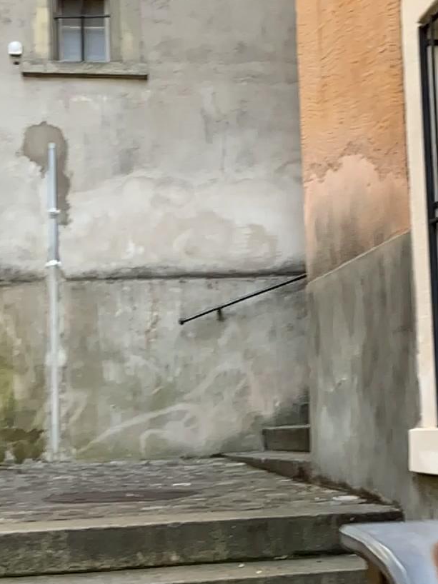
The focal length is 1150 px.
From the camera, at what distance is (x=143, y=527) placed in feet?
13.2

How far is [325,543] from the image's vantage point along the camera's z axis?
411 cm

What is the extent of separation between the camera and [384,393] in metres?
4.27

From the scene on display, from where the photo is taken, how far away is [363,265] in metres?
4.62

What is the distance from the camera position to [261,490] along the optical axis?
14.4 feet

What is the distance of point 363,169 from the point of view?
469 centimetres
